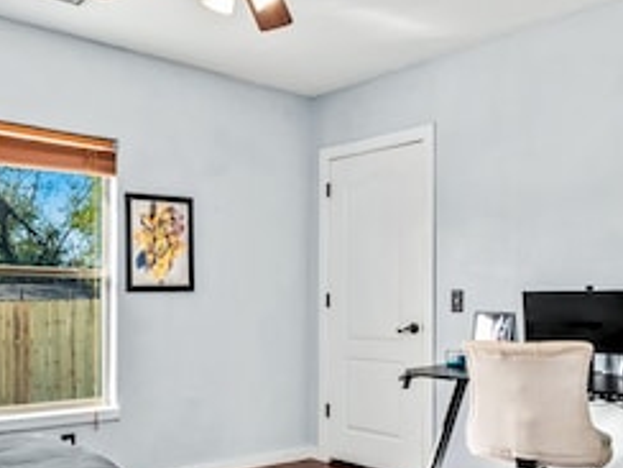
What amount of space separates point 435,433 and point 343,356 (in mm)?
902

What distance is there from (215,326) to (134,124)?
54.6 inches

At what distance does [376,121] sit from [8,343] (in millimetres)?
2790

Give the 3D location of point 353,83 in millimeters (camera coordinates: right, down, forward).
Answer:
(258, -1016, 5136)

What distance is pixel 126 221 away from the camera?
4205 mm

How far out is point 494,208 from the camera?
170 inches

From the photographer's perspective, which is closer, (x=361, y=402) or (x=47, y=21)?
(x=47, y=21)

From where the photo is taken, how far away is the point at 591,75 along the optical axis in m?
4.00

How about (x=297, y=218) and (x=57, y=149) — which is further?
(x=297, y=218)

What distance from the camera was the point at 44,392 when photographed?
3.86 metres

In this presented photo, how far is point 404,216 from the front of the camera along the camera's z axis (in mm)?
4781

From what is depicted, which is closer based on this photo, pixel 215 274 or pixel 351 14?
pixel 351 14

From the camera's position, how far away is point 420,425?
4.55 meters

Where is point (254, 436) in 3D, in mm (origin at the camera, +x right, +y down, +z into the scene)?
(-413, 1408, 4784)

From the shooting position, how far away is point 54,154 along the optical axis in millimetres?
3953

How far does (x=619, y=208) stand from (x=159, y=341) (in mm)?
2654

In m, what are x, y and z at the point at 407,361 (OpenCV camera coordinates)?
(0.60, 0.85, 4.65)

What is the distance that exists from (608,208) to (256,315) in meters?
2.27

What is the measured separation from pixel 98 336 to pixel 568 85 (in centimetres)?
297

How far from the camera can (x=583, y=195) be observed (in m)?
3.96

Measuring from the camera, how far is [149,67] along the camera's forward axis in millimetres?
4440
